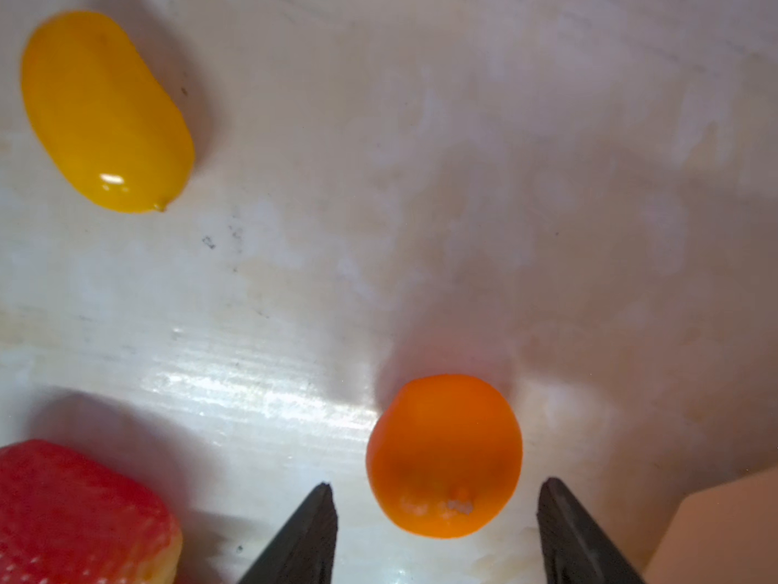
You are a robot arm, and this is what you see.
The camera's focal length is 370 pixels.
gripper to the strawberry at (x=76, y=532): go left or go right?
The strawberry at (x=76, y=532)? left.
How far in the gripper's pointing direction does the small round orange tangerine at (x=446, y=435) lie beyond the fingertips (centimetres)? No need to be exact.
Close to 1 cm.
